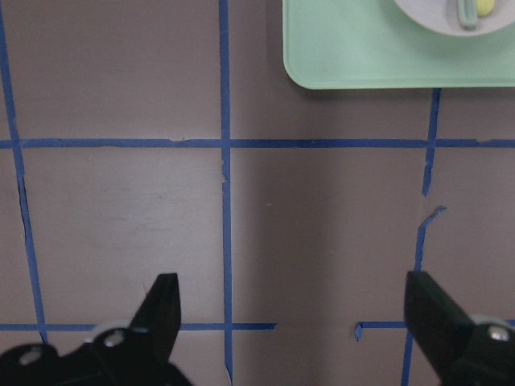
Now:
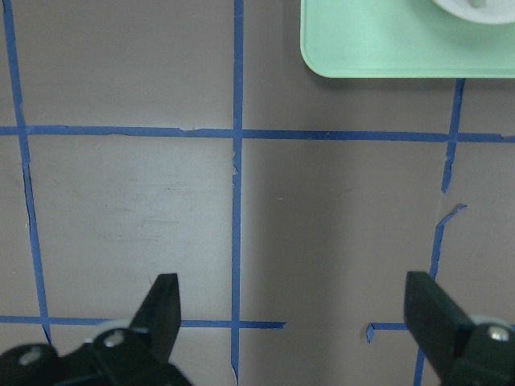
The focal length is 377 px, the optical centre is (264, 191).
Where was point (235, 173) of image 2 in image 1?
[224, 181]
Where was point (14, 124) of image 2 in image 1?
[8, 137]
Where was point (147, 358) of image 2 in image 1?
on the gripper
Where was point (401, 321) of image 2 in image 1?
[388, 319]
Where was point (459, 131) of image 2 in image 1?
[437, 137]
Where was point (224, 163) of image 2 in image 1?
[213, 172]
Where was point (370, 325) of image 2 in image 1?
[358, 324]
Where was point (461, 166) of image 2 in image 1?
[440, 171]
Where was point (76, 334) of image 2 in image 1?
[74, 337]
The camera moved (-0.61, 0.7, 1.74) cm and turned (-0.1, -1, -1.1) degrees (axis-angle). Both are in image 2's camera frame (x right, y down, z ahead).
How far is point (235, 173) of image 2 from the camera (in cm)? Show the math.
Same point in image 1: (224, 181)
Lens distortion: small
With the camera's turn undone = (224, 181) rotated by (0.1, 1, 1.1) degrees = (231, 180)
Parallax in y = 180 - 173 = 7 px, too small to triangulate
Estimated depth ≈ 42.5 cm
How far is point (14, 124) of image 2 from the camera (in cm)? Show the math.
Same point in image 1: (8, 137)
Lens distortion: small
With the camera's turn undone = (8, 137) rotated by (0.1, 1, 1.1) degrees = (19, 132)
Parallax in y = 132 - 124 = 8 px, too small to triangulate
Estimated depth ≈ 41.0 cm
